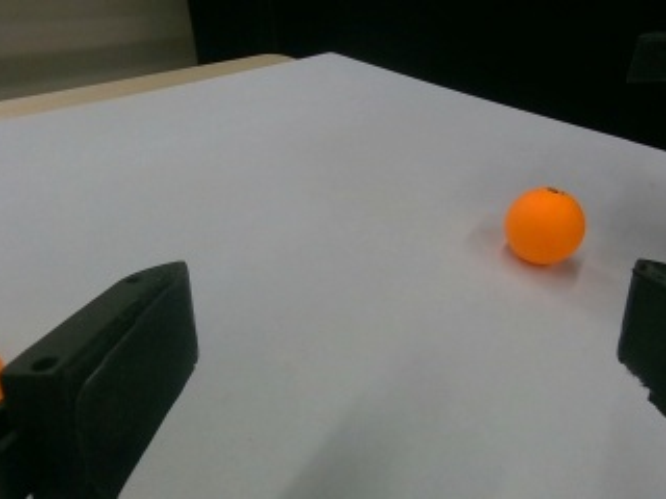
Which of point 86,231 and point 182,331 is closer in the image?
point 182,331

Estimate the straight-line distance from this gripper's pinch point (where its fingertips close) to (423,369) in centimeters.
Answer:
8.1

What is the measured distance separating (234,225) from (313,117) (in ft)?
0.557

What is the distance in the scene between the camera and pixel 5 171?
0.278 meters

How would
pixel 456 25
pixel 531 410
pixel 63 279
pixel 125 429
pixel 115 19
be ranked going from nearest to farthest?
pixel 125 429, pixel 531 410, pixel 63 279, pixel 456 25, pixel 115 19

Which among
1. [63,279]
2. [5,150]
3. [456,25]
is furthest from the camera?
[456,25]

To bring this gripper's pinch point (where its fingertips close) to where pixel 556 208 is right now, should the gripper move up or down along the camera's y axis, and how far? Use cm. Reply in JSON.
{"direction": "up", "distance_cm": 2.7}

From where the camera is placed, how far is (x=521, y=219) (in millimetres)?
222

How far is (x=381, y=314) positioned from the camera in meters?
0.203

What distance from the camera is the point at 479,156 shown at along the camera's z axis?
1.132 feet

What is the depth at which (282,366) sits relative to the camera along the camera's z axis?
177 mm

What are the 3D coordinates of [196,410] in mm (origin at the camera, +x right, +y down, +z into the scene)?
(-47, 56, 160)

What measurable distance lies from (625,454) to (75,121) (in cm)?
38.5

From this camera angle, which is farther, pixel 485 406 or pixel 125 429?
pixel 485 406

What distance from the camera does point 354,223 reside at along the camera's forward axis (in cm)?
26.0

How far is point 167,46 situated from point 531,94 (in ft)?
4.170

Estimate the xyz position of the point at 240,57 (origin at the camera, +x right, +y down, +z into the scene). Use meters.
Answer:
(-0.262, -0.551, 1.305)

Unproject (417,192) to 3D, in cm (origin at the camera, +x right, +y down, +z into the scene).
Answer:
(5.6, -3.8, 29.5)

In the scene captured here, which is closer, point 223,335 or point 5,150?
point 223,335

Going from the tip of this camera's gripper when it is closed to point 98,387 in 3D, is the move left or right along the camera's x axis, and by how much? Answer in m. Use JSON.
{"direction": "left", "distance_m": 0.047}

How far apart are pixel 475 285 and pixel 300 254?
0.090 metres

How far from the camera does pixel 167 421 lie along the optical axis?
156mm

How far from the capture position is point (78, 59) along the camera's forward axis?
137.4cm

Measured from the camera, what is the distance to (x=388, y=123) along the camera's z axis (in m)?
0.385

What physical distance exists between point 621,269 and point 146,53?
1629 millimetres

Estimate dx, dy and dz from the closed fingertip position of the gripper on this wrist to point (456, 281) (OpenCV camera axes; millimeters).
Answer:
(46, 9, 112)

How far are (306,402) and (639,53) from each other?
236 millimetres
